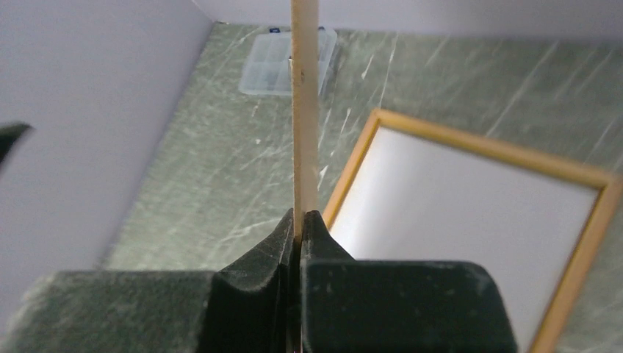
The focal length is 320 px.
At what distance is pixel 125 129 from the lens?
780 millimetres

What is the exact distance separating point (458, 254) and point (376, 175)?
0.17m

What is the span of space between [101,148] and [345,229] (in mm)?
621

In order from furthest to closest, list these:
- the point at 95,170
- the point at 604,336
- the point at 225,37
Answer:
1. the point at 225,37
2. the point at 95,170
3. the point at 604,336

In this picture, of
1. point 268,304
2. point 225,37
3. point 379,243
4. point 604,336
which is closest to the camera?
point 268,304

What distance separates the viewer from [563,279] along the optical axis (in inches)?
14.68

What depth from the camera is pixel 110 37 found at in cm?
69.9

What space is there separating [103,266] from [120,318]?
984 millimetres

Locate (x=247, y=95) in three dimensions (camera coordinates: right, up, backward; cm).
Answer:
(-15.8, 18.1, -72.4)

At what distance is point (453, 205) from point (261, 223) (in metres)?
0.34

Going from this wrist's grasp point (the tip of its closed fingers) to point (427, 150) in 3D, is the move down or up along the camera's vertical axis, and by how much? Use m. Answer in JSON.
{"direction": "up", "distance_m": 0.057}

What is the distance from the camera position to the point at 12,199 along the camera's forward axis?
64.3 centimetres

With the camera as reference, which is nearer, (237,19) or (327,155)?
(327,155)

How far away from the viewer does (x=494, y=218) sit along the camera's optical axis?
0.43 m

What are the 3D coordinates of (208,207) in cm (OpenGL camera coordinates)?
(-23.7, -7.1, -69.1)

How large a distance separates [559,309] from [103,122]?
90.6cm

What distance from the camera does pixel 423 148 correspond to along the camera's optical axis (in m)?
0.50

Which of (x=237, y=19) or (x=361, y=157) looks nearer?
(x=361, y=157)

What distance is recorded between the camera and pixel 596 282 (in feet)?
1.19

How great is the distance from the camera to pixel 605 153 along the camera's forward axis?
38.8 centimetres

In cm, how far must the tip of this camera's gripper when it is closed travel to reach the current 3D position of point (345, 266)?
11.6

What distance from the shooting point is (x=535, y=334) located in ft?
1.23

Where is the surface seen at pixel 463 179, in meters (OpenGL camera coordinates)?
(0.211, -0.007, -0.458)

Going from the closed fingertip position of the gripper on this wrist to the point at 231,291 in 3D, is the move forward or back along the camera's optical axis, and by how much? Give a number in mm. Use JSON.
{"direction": "back", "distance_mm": 110}

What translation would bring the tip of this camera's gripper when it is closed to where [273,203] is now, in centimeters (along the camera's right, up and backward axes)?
(-7.8, -3.5, -46.1)

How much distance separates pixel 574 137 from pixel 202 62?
0.81 meters

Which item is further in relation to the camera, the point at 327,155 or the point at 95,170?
the point at 95,170
